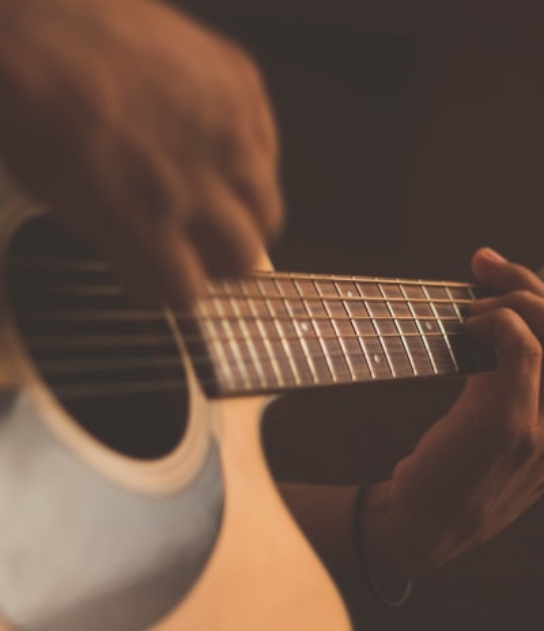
**How far does the camera sit from the fret wire at column 249, row 342 (millimetres)?**
553 mm

**how far apart the black wristband at column 365, row 566 and the sound hole at column 95, row 343
In millimetres, please.**
327 mm

**Tell me how far into the scene the black wristband at column 365, row 566 sits, measured from the camera. In millimetres, please.**
764 mm

**The fretboard at column 329, row 332 closer than the sound hole at column 95, row 343? Return a boolean.**
False

**What depth would a depth sensor at the camera report for the spot at pixel column 242, row 290 (millimetres)?**
566 mm

**Now find how far the spot at pixel column 506, row 476 is from the fret wire at column 249, row 342. In millimetres, please.**
274 mm

**Is the spot at pixel column 506, row 476 in front of the spot at pixel column 472, row 143, as seen from the camera? Return a boolean.**
True

**Give me the range from the camera to the spot at pixel column 159, row 422. In millimetres, please.**
533 mm

